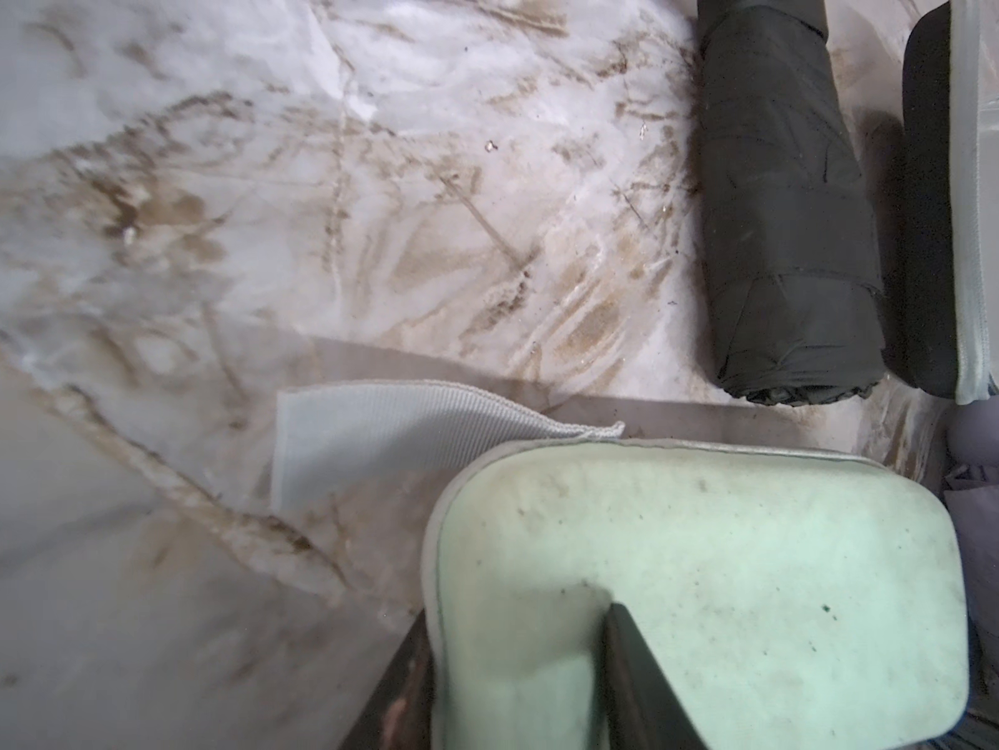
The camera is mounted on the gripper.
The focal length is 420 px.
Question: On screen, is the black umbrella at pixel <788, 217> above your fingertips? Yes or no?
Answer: Yes.

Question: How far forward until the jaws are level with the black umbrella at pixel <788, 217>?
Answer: The black umbrella at pixel <788, 217> is 0.077m ahead.

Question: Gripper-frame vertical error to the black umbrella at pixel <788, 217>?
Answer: It's 0.074m up.

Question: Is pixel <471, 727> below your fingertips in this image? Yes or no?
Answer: Yes.

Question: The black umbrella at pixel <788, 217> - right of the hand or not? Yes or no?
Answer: Yes

